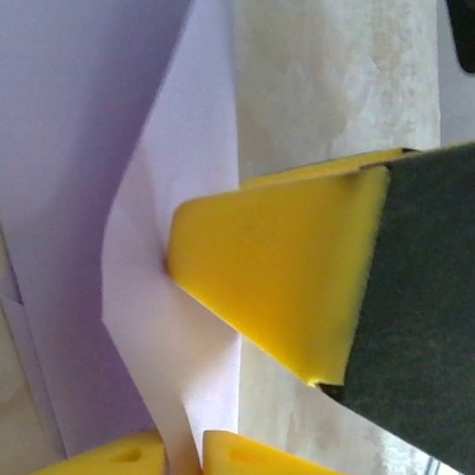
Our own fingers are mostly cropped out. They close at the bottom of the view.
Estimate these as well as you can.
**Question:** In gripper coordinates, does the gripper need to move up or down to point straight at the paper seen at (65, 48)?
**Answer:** up

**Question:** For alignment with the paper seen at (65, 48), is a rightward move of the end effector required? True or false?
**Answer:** false

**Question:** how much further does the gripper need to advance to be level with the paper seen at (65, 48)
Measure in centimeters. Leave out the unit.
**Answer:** 3.8

